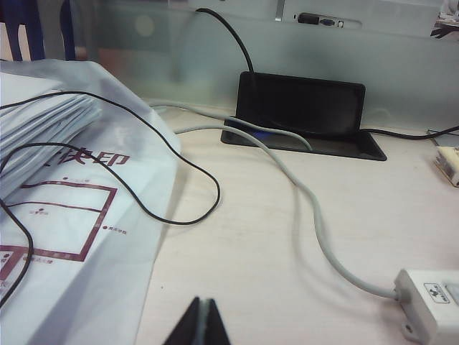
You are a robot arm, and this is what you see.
<question>how much do we shift the wrist sideways to center the fingers on the power strip at pixel (427, 292)
(Unit: centimetres) Use a full sentence.</question>
<answer>I need to move sideways to line up with the power strip at pixel (427, 292), and the move is 15.4cm right.</answer>
<question>Approach-axis distance from fingertips to the power strip at pixel (427, 292), please. (Unit: centimetres) Use a full sentence.</question>
<answer>Looking down the gripper's axis, the fingertips are behind the power strip at pixel (427, 292) by 10.9cm.</answer>
